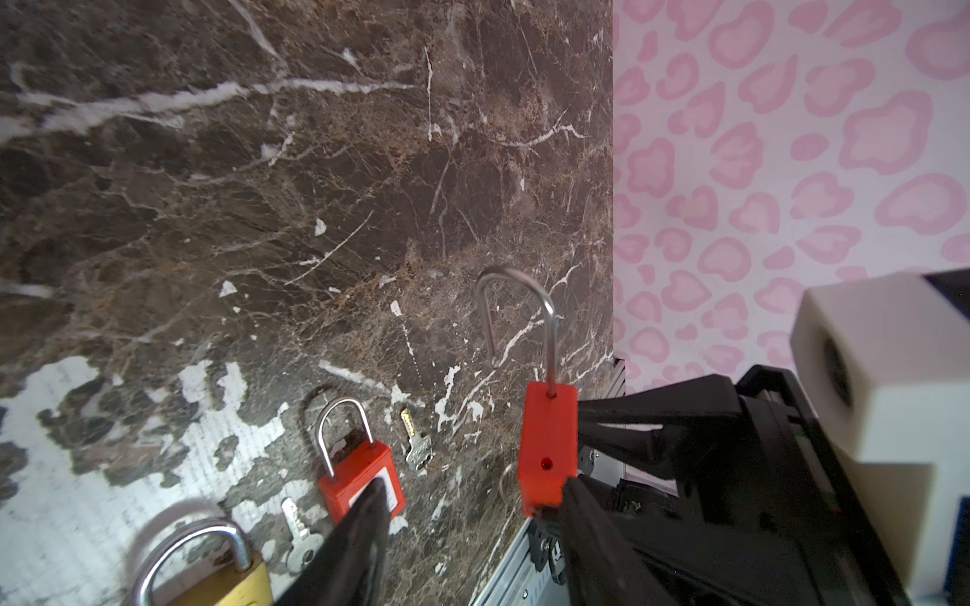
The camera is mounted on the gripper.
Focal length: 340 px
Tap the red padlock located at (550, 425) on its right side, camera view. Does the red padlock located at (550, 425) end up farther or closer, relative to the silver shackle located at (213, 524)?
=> closer
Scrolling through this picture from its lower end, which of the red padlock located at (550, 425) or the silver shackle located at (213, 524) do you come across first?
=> the silver shackle
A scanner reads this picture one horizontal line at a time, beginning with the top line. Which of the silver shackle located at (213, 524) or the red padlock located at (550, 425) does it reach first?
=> the red padlock
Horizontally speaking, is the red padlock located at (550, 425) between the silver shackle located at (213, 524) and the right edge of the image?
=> yes
